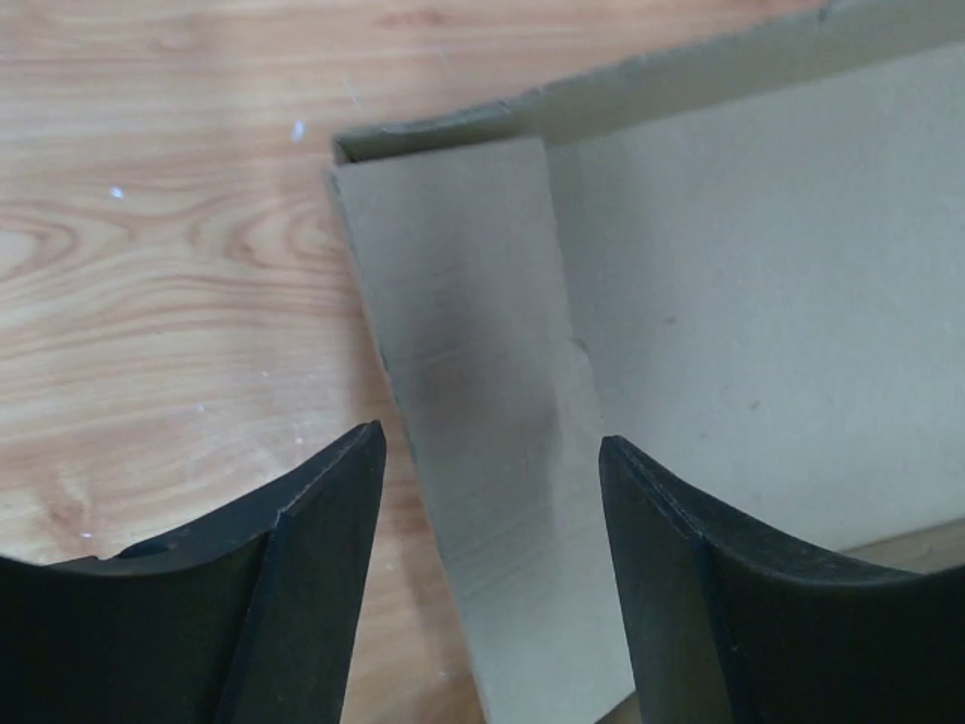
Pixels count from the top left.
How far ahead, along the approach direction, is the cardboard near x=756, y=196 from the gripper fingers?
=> 4.4 in
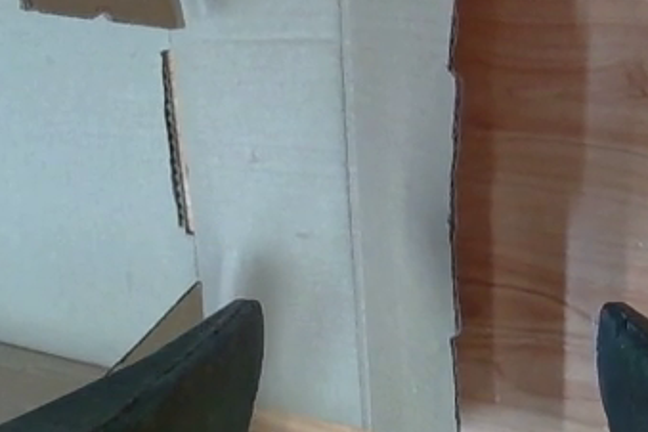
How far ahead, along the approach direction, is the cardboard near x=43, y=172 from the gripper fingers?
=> 4.1 in
